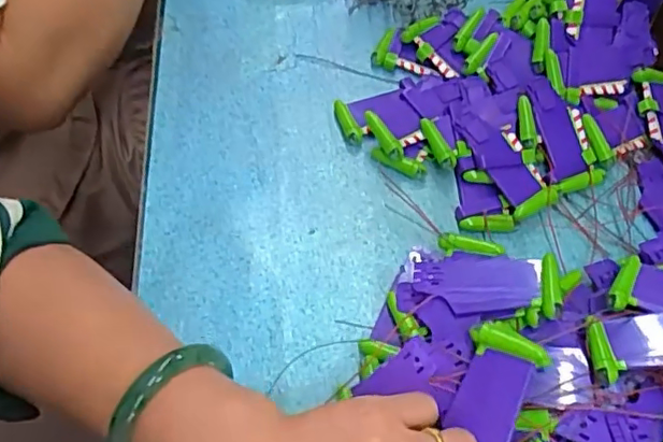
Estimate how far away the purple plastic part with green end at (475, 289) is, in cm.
38.2
